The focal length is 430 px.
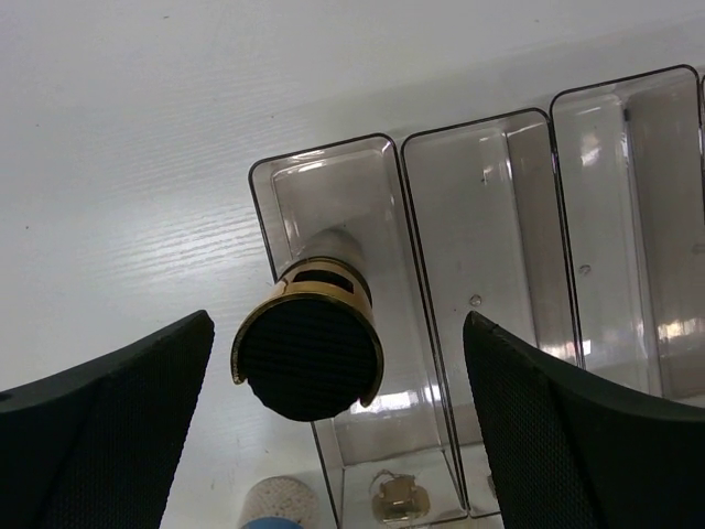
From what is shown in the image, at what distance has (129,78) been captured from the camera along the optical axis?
0.886 feet

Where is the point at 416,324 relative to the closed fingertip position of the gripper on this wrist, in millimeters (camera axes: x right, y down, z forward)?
(51, 23, 154)

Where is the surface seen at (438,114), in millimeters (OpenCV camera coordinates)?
(56, -99, 277)

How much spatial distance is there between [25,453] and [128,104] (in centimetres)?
26.2

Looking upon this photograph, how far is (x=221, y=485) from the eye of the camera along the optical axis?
12.78 inches

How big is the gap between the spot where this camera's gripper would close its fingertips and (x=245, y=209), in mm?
161

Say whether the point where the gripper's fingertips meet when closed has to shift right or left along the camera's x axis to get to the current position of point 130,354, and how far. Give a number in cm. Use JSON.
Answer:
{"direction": "left", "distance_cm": 4.8}

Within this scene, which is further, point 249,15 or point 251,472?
point 251,472

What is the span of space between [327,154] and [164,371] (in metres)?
0.199

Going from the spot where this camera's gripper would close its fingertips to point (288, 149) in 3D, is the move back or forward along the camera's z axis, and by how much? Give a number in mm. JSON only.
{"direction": "forward", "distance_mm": 130}

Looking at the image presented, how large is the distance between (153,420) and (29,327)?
0.857 feet

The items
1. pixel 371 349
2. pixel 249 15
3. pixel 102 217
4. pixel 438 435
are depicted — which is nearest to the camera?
pixel 371 349

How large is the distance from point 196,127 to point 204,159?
0.020 metres

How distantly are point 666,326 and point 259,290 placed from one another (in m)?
0.291

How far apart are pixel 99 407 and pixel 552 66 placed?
0.302m

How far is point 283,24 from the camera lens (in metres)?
0.266

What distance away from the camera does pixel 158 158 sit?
279 millimetres

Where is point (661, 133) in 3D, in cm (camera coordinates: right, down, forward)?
(20.4, -8.9, 28.2)

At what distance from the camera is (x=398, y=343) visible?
0.306 metres

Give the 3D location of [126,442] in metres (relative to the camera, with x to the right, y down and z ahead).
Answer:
(-0.050, 0.038, 0.094)

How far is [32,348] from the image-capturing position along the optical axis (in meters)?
0.302

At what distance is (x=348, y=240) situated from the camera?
28.9cm

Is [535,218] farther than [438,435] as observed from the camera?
No

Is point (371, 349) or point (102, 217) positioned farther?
point (102, 217)

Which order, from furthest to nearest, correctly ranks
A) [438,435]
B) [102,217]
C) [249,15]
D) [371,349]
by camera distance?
[438,435] > [102,217] > [249,15] > [371,349]

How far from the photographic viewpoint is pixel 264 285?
29.6 centimetres

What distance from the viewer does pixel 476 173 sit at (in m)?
0.285
